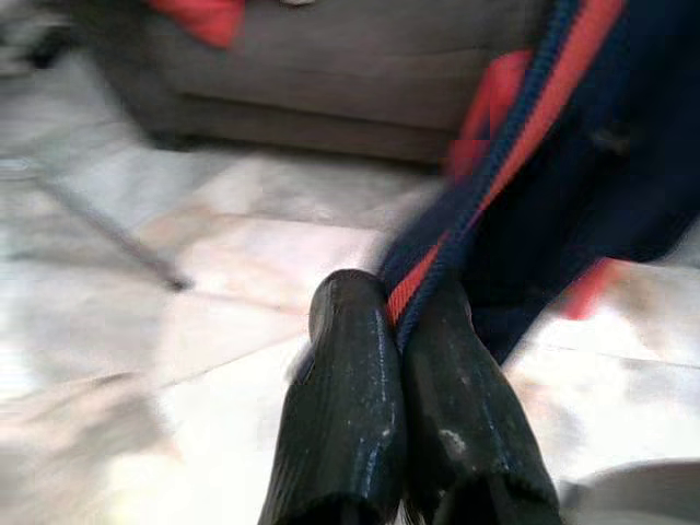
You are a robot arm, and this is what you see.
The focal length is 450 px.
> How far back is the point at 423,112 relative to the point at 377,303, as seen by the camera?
0.898 m
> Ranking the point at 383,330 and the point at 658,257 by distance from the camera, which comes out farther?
The point at 658,257
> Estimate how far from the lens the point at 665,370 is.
0.896 m
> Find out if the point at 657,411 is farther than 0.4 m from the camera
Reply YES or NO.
YES
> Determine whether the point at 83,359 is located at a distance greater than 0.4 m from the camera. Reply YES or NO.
YES
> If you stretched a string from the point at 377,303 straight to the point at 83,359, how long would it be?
0.975 m
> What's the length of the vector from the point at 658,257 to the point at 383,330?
0.105 m
